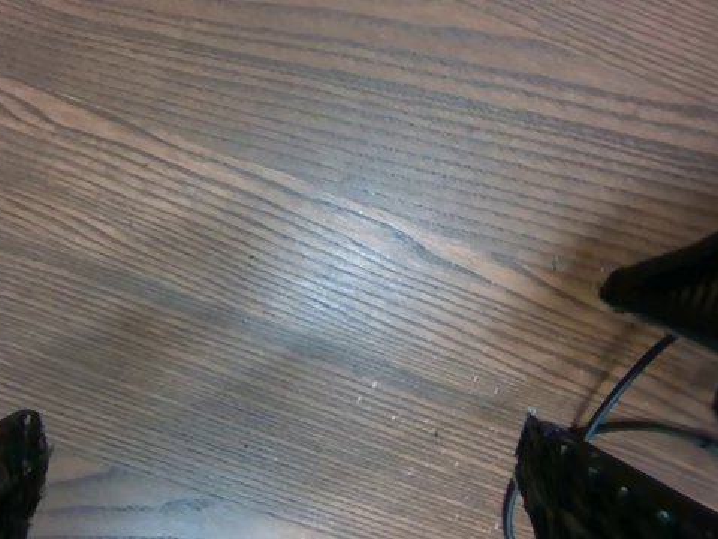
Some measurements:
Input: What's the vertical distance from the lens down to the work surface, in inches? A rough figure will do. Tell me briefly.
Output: The lens's height over the work surface is 10 inches.
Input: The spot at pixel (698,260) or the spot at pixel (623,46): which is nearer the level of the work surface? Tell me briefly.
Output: The one that's lower is the spot at pixel (623,46).
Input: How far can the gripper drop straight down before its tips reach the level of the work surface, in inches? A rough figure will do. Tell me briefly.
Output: To bring its tips level with the work surface, the hand must descend 6 inches.
